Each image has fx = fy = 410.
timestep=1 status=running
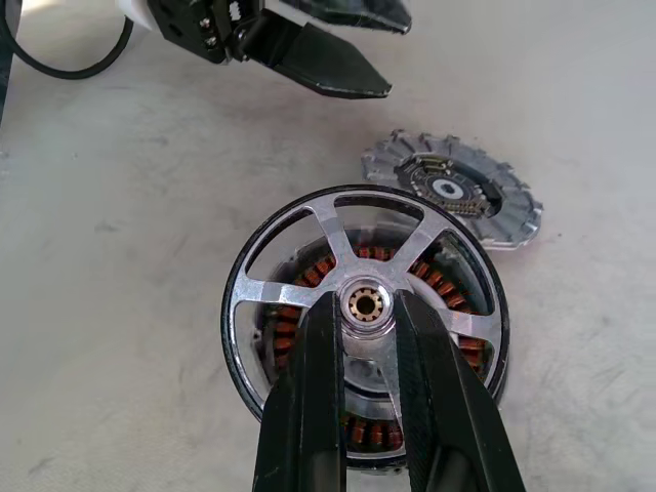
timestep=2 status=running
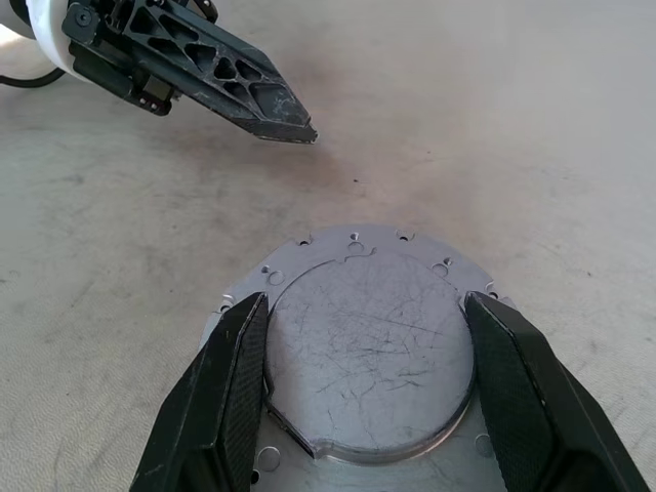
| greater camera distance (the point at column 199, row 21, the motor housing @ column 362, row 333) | the point at column 199, row 21 |
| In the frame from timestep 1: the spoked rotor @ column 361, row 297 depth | 10 cm |
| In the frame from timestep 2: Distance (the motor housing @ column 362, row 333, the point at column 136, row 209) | 14 cm |
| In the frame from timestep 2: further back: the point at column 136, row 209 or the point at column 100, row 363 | the point at column 136, row 209 |
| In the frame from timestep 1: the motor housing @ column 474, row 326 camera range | 11 cm |
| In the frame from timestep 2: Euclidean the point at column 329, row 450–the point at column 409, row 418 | 2 cm |
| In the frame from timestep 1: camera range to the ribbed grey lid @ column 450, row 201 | 20 cm |
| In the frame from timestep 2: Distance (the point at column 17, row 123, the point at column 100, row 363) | 18 cm |
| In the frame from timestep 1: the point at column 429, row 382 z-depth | 7 cm |
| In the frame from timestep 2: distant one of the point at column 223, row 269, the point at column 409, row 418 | the point at column 223, row 269 |
